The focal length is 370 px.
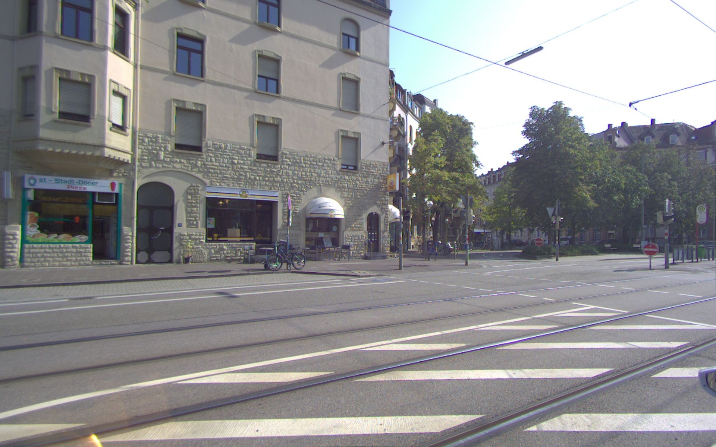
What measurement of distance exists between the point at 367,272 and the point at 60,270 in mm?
11080

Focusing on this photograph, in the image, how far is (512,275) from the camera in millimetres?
13699

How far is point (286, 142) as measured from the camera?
19897 mm

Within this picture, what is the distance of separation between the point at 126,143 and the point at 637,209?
45372 mm

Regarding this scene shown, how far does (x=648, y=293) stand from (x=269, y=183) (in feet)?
53.1

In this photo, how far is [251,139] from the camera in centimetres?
1889

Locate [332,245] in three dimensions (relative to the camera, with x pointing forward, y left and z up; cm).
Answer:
(2077, 160, -105)

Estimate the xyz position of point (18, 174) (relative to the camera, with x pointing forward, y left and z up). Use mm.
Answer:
(14056, 13121, 1921)

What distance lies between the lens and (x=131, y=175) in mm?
15998

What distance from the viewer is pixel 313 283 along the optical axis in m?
11.8

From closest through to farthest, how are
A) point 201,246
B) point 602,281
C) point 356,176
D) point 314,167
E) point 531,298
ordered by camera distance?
point 531,298, point 602,281, point 201,246, point 314,167, point 356,176

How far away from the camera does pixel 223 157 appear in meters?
18.1

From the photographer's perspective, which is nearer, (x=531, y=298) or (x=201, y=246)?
(x=531, y=298)

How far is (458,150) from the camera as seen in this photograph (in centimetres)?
3662

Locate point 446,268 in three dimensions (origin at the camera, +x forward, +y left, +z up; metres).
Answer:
(17.67, -4.14, -1.94)

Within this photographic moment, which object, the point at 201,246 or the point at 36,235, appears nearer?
the point at 36,235

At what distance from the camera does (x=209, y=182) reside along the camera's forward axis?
58.3 feet

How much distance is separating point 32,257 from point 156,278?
603 cm

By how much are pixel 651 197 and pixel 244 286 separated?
154ft

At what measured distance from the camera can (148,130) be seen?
16497mm

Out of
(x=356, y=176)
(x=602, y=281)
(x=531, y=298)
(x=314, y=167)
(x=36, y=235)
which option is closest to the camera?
(x=531, y=298)

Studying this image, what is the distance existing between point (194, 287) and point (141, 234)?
23.5 ft

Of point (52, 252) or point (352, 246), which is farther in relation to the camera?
point (352, 246)
